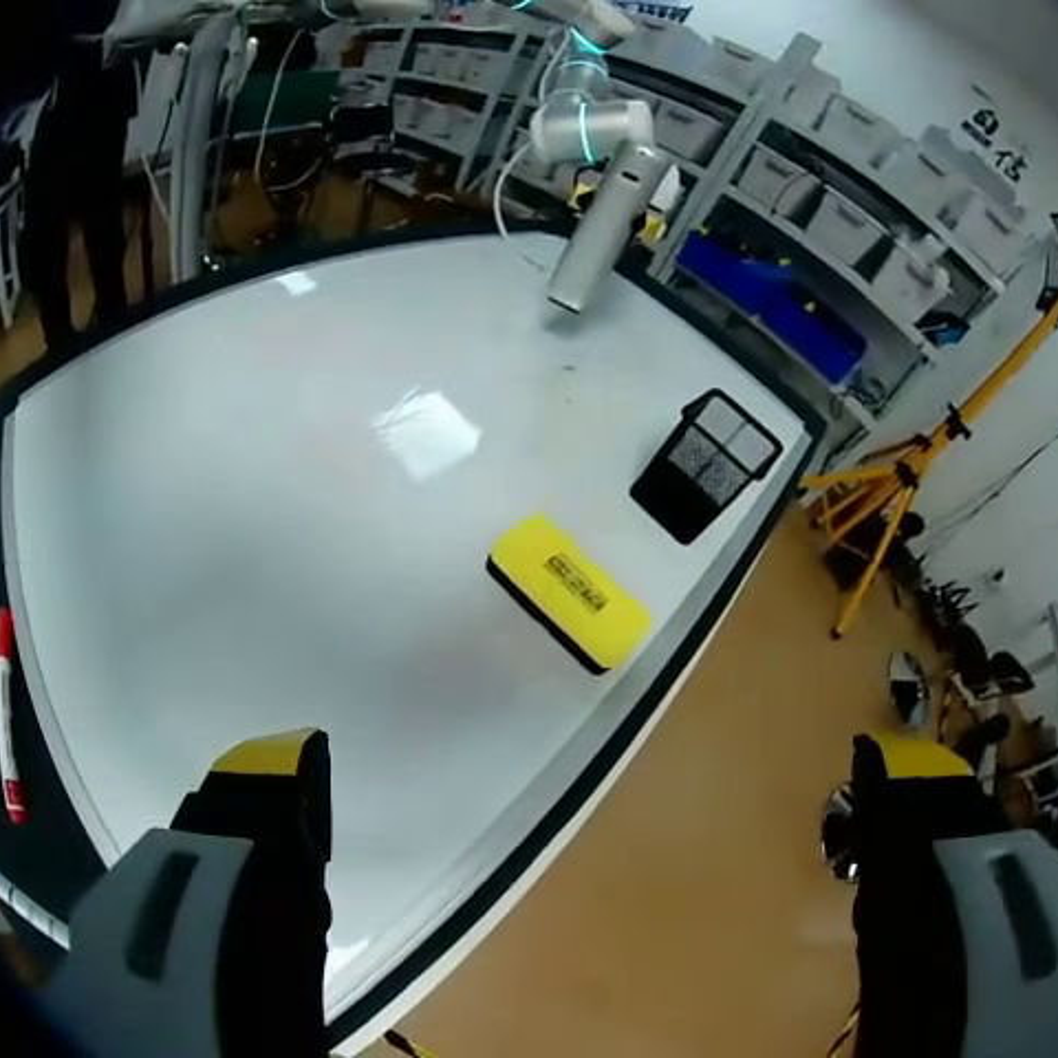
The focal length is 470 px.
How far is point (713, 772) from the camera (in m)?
1.128
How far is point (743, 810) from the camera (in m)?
1.088
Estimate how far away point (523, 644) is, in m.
0.286
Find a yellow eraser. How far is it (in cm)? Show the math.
Pixel: (538, 563)
Endpoints: (506, 533), (631, 654)
Apparent size = √((631 − 506)² + (654 − 533)²) = 174 px
True size ≈ 11.0 cm
Depth = focal length × true size ÷ apparent size = 470 × 11.0 ÷ 174 = 29.7 cm
